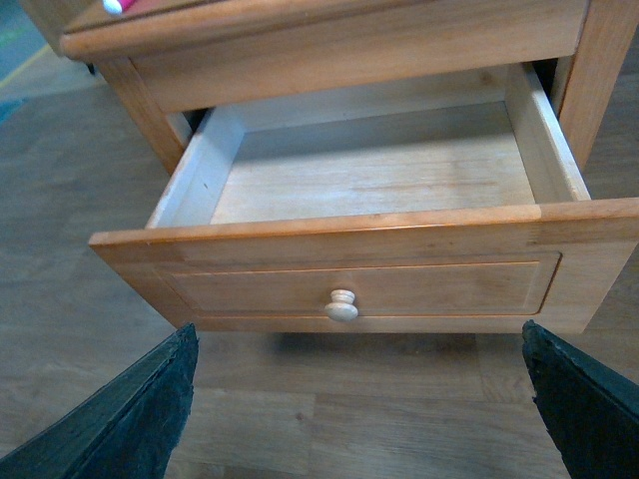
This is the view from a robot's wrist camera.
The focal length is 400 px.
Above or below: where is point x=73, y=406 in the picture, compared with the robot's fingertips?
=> Below
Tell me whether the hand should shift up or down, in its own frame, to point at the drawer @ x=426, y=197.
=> Down
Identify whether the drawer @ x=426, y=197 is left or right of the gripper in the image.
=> Right
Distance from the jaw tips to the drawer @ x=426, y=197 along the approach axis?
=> Approximately 293 millimeters
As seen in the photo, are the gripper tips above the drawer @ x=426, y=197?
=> No
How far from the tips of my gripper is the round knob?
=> Approximately 188 millimeters
